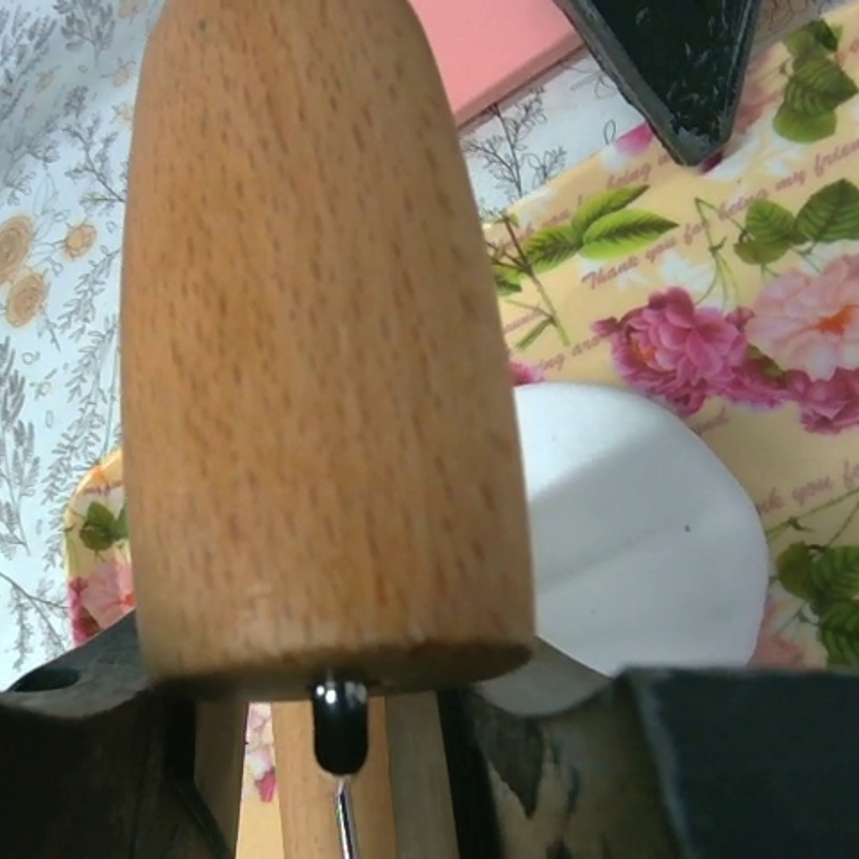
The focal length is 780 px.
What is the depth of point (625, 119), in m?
0.231
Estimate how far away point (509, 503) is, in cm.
7.3
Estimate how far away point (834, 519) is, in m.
0.168
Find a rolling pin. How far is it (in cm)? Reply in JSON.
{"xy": [328, 487], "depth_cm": 6.6}
